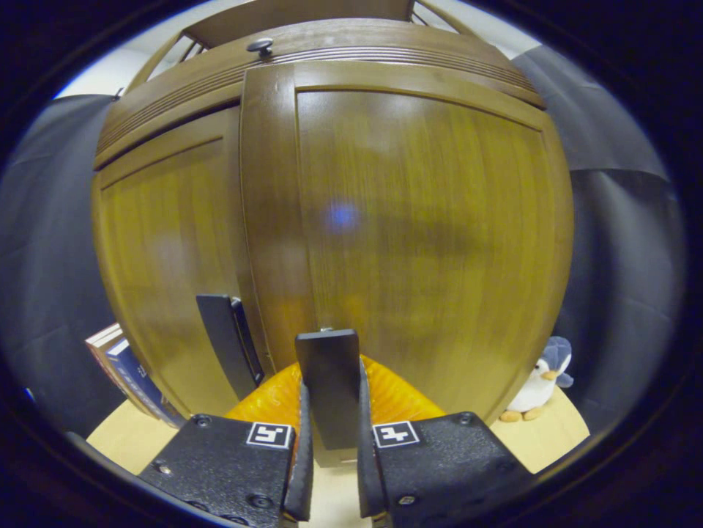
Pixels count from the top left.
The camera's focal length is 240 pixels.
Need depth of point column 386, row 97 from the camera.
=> 12.1 cm
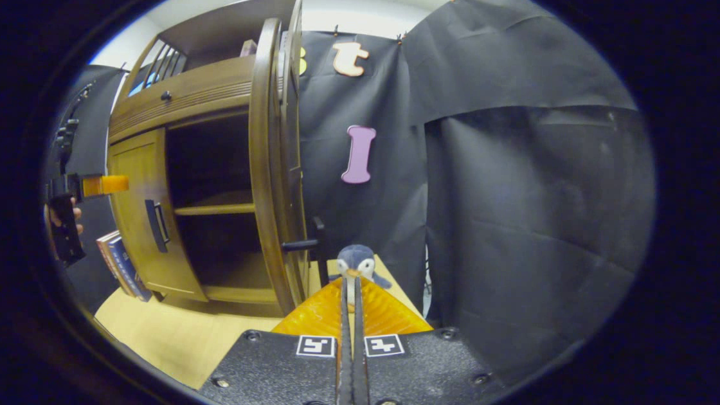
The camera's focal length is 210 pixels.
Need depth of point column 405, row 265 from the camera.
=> 117.0 cm
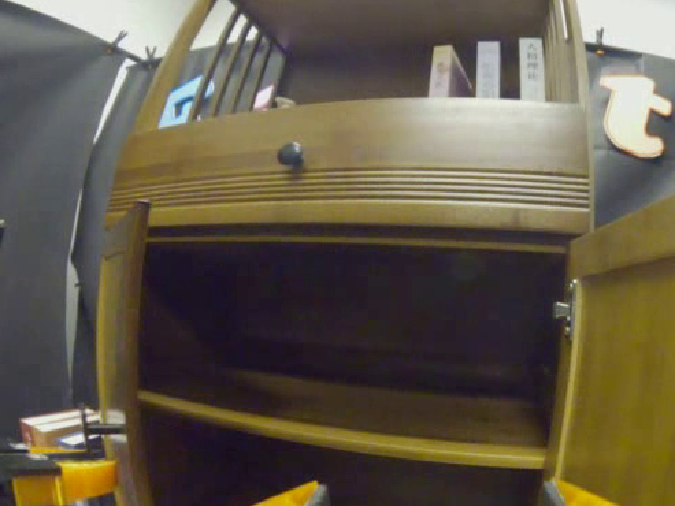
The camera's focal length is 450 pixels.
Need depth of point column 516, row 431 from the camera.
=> 42.3 cm
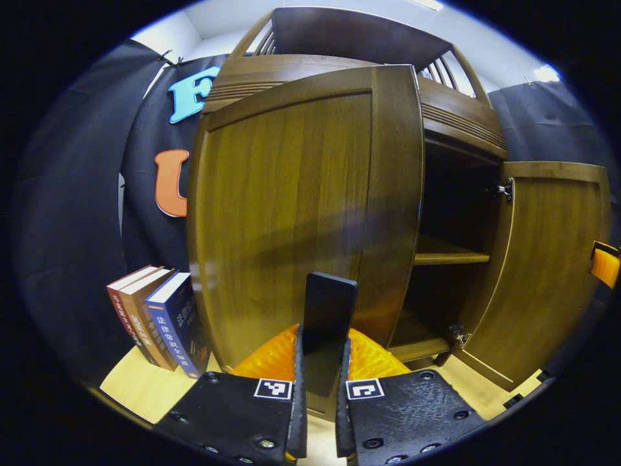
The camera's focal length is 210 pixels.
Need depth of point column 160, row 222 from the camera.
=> 61.2 cm
